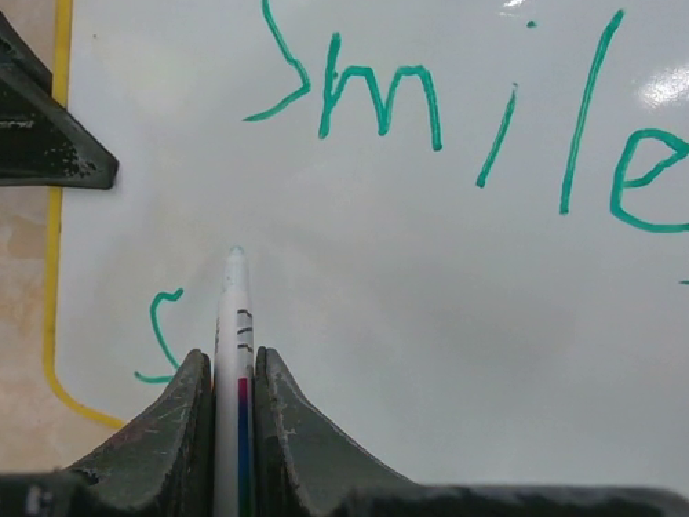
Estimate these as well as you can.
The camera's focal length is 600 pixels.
How far is the spot at pixel [459, 410] from where the picture was taken?
around 0.257 m

Looking at this photo, is the spot at pixel [181, 328] farther from the camera than the spot at pixel [43, 237]?
no

Is the spot at pixel [601, 255] further back in the scene than the spot at pixel [316, 357]?
no

Based on this photo, what's the distance between the spot at pixel [181, 328] and the spot at pixel [43, 237]?
around 0.148 m

What distance separates the spot at pixel [294, 313] from the camera?
around 0.249 m

How far is the spot at pixel [104, 126] from me, looking through this camera?
around 0.222 m

What is the direct line distance between the spot at pixel [459, 410] and the spot at pixel [601, 255]?
around 0.084 m

